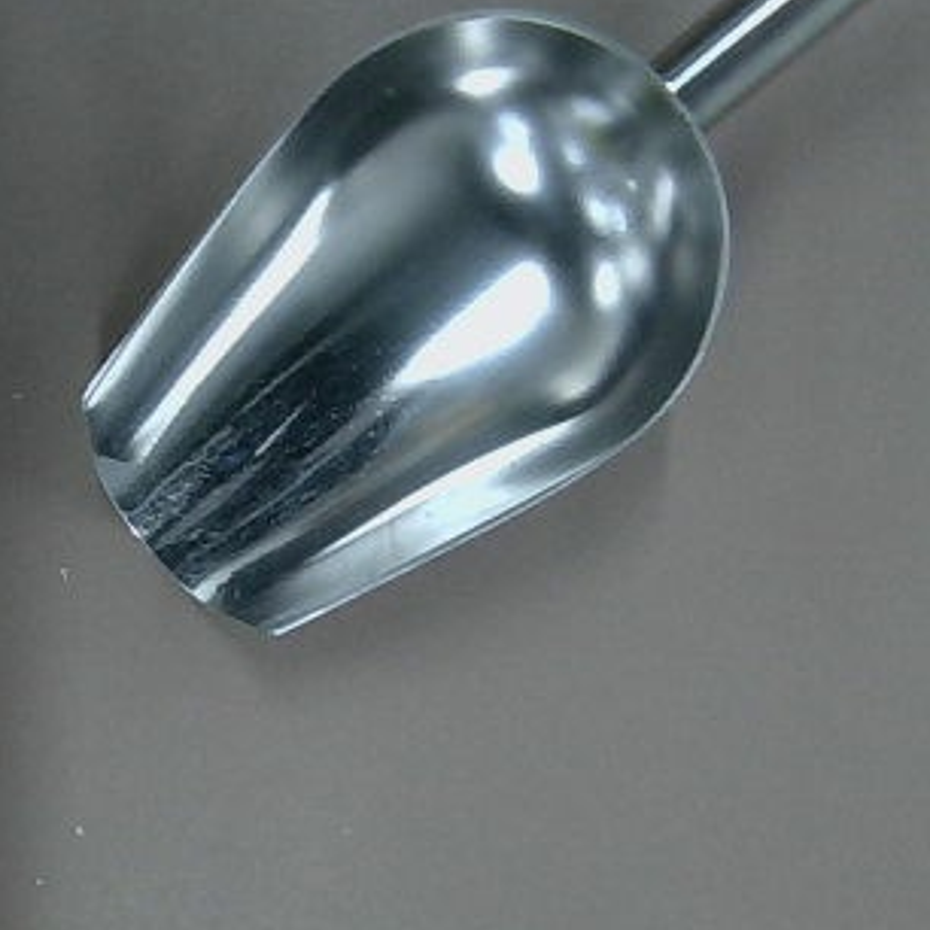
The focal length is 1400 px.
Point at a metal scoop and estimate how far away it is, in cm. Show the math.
Location: (454, 290)
Opposite edges: (379, 48), (700, 350)
Size in pixels = √((700 - 379)² + (350 - 48)²) = 441 px
Physical size ≈ 9.2 cm
Distance = focal length · physical size / size in pixels = 1400 · 9.2 / 441 = 29.2 cm
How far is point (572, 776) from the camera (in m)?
0.343
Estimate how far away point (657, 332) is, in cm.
29.6
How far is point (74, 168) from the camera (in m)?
0.330
